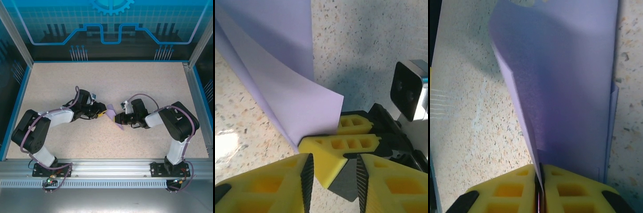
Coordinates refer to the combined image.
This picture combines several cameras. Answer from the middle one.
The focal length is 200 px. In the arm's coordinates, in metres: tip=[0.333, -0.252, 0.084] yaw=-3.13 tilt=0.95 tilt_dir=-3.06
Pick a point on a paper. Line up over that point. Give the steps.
Paper: at (270, 67)
Spot straight below the gripper: (244, 115)
Offset right in the picture ≈ 0.016 m
Offset up in the picture ≈ 0.030 m
Picture right, in the arm's axes = (cos(yaw), sin(yaw)) = (cos(-3.13), sin(-3.13)) = (-1.000, -0.012)
Picture up, in the arm's axes = (-sin(yaw), cos(yaw)) = (0.012, -1.000)
Move = offset right × picture right + offset up × picture up = 0.016 × (-1.000, -0.012) + 0.030 × (0.012, -1.000) = (-0.016, -0.030) m
New position = tip + move = (0.333, -0.252) + (-0.016, -0.030) = (0.317, -0.282) m
Length of the move = √((-0.016)² + (-0.030)²) = 0.034 m
Lined up before moving (within 0.02 m)? 0.034 ≥ 0.02, so no
